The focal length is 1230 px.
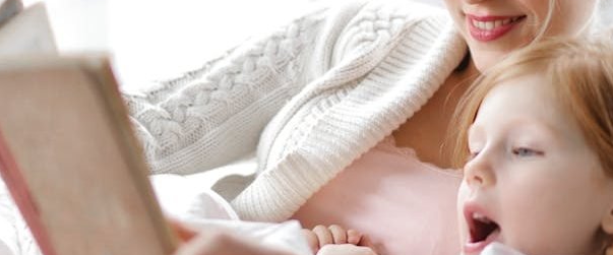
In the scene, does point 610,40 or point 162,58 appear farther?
point 162,58

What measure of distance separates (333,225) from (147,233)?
718 mm

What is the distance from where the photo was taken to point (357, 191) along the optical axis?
161cm

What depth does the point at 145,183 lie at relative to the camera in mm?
867

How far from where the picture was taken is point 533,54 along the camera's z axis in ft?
4.17

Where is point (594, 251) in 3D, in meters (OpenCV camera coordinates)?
(0.28, 0.12, 1.20)

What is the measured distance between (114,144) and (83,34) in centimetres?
186

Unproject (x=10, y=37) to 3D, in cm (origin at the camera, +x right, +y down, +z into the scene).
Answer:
(-22, -7, 91)

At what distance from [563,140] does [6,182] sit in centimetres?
52

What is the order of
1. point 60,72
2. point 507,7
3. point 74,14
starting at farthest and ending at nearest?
point 74,14, point 507,7, point 60,72

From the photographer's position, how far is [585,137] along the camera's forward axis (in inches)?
46.0

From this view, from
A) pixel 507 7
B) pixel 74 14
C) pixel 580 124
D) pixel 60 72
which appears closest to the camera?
pixel 60 72

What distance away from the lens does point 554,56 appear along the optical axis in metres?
1.25

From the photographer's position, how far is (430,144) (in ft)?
5.39

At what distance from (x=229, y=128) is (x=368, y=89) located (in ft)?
0.73

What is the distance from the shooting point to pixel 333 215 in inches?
63.3

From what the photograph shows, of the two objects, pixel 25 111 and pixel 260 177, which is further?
pixel 260 177

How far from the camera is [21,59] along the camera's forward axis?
0.86m

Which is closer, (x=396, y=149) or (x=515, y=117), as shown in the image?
(x=515, y=117)

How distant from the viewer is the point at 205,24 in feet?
8.96

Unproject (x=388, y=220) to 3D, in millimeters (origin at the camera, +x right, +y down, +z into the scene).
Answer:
(104, 118, 1550)

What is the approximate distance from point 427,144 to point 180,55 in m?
1.19

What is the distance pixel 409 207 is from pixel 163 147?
37cm
